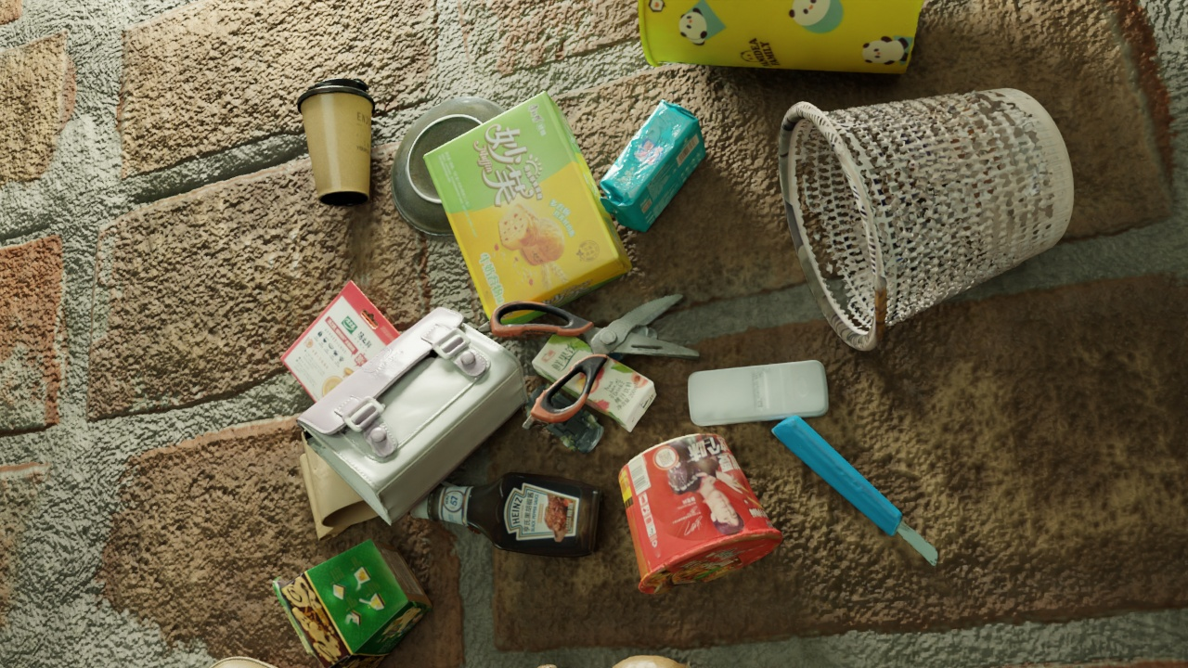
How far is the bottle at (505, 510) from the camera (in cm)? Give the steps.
Opposite edges: (412, 508), (598, 530)
Actual size across the view ≈ 19.0 cm
Apparent size = sqrt((598 - 412)^2 + (530 - 508)^2) = 187 px
Focal length ≈ 850 px
Depth = focal length * actual size / apparent size = 850 * 19.0 / 187 = 86.4 cm
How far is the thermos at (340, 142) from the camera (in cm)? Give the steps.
Opposite edges: (335, 78), (335, 205)
Actual size across the view ≈ 15.5 cm
Apparent size = 205 - 78 = 127 px
Depth = focal length * actual size / apparent size = 850 * 15.5 / 127 = 103.7 cm
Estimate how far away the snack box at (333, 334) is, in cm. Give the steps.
Opposite edges: (297, 380), (378, 308)
Actual size across the view ≈ 12.5 cm
Apparent size = sqrt((378 - 297)^2 + (380 - 308)^2) = 108 px
Depth = focal length * actual size / apparent size = 850 * 12.5 / 108 = 98.4 cm
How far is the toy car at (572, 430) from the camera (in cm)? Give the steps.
Opposite edges: (534, 390), (597, 445)
Actual size across the view ≈ 8.7 cm
Apparent size = sqrt((597 - 534)^2 + (445 - 390)^2) = 84 px
Depth = focal length * actual size / apparent size = 850 * 8.7 / 84 = 88.0 cm
